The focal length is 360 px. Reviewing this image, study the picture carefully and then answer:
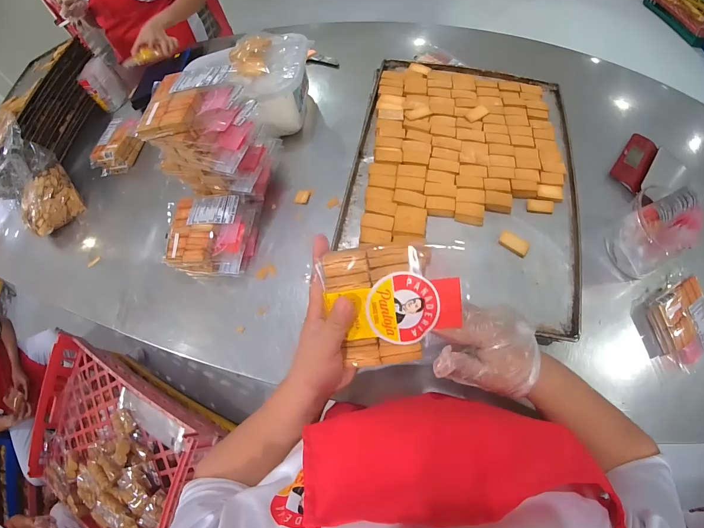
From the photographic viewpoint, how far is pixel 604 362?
1.283ft

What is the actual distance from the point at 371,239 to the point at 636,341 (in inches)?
15.98

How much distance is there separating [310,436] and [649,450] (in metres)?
0.338

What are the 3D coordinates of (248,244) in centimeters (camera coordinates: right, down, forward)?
(-14.9, -2.9, 51.0)

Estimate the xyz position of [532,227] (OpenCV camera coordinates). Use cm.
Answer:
(23.5, -5.2, 43.3)

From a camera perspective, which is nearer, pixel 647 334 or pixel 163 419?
pixel 647 334

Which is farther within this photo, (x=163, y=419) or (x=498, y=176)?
(x=163, y=419)

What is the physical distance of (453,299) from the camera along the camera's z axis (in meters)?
0.303

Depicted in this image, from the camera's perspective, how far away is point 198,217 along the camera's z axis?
0.491 meters

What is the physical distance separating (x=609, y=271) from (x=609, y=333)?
9.3cm

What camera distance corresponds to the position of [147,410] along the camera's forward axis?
0.922 meters

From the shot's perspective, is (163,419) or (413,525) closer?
(413,525)

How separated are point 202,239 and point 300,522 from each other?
1.295 feet

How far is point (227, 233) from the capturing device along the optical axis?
49.6 centimetres

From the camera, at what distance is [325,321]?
301 mm

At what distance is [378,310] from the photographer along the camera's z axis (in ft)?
1.014

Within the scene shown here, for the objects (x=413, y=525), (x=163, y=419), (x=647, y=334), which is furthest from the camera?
(x=163, y=419)

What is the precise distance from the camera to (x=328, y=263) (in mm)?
313

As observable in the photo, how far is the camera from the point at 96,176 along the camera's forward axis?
699 mm

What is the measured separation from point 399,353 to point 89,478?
1.145 metres

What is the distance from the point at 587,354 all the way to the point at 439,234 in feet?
0.856

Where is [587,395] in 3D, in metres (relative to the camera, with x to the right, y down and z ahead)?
(0.228, 0.123, 0.278)

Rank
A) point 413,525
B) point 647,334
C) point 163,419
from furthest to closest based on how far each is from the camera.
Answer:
1. point 163,419
2. point 647,334
3. point 413,525
